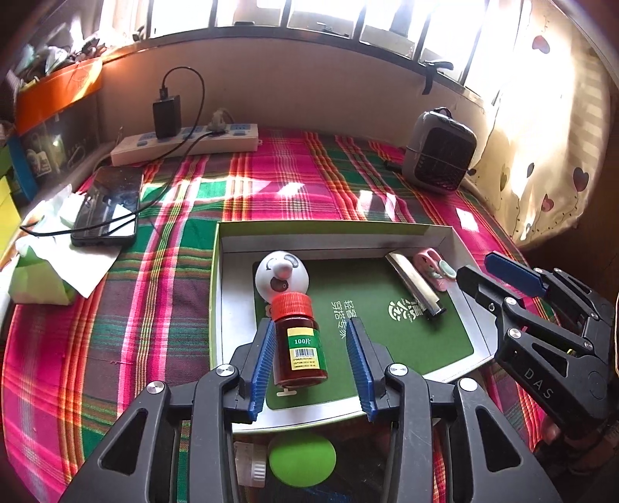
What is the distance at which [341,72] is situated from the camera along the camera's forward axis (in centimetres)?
35.0

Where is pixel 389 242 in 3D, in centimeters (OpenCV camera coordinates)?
(8.0, -2.1, 22.9)

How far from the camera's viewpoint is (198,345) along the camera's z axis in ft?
0.476

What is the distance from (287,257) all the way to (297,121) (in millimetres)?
373

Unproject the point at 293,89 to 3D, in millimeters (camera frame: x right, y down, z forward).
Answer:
(-29, -334, 370)

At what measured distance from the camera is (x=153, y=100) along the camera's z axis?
318 millimetres

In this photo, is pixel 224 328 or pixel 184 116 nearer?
pixel 224 328

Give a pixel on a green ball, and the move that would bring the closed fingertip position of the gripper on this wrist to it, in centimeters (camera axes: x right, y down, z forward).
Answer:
(302,458), offset (-0.3, 6.1, -4.2)

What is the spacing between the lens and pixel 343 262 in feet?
0.704

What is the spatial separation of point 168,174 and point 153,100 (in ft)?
0.807

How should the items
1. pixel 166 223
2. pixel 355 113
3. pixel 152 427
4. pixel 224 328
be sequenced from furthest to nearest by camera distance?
1. pixel 355 113
2. pixel 166 223
3. pixel 224 328
4. pixel 152 427

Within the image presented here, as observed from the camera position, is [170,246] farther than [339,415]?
Yes

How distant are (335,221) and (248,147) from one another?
0.227 m

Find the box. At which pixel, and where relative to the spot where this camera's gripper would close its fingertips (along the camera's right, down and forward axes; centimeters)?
[336, 240], offset (2.5, -5.5, 8.1)

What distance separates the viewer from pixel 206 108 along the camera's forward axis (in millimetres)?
366

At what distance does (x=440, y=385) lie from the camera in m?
0.070

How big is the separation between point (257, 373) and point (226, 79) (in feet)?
1.577

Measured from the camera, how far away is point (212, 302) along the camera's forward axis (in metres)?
0.132

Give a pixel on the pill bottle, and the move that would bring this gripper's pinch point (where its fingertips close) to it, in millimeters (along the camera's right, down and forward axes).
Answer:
(300, 341), offset (-5, 9, -3)

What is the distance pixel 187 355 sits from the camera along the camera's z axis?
5.44 inches
